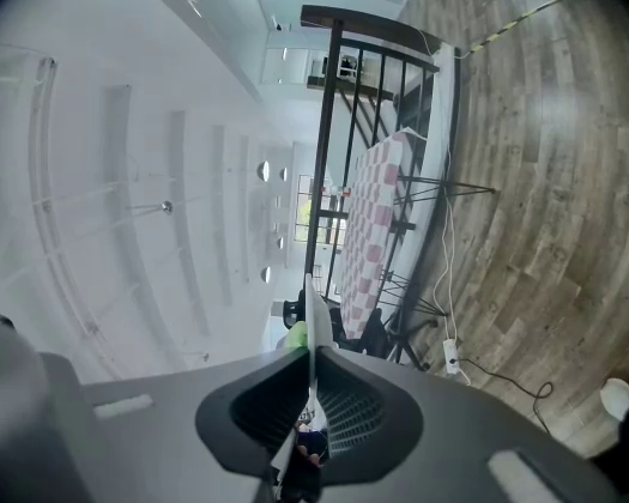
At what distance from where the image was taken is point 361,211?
107.6 cm

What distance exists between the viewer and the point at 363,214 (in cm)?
102.1

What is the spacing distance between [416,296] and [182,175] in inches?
186.30

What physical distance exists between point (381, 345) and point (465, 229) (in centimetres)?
104.3

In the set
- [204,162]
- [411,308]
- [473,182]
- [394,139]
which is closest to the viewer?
[394,139]

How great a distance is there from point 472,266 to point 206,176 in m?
5.322

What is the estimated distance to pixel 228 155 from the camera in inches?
185.91

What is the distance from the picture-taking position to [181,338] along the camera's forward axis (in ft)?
10.922

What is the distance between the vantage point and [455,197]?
1185 mm

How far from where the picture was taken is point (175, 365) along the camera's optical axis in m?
2.958

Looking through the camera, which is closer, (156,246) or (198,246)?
(156,246)

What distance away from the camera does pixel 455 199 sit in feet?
3.893

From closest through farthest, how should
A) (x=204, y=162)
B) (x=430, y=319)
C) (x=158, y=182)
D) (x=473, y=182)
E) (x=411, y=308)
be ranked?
(x=473, y=182), (x=430, y=319), (x=411, y=308), (x=158, y=182), (x=204, y=162)

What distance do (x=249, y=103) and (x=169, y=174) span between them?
2.142 metres

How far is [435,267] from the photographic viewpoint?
4.520 feet

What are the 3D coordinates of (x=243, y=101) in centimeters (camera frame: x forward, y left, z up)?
(292.3, 139.0, 298.5)

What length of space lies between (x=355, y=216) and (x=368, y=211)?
27.3 cm

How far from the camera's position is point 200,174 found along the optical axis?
12.765ft

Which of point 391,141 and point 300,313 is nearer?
point 391,141

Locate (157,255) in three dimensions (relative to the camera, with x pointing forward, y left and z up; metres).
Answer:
(2.851, 2.992, -0.038)

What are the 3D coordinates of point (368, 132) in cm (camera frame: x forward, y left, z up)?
(251.8, -82.8, 187.0)

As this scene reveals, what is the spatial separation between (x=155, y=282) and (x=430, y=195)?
173.11 inches

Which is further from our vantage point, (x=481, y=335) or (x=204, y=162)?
(x=204, y=162)
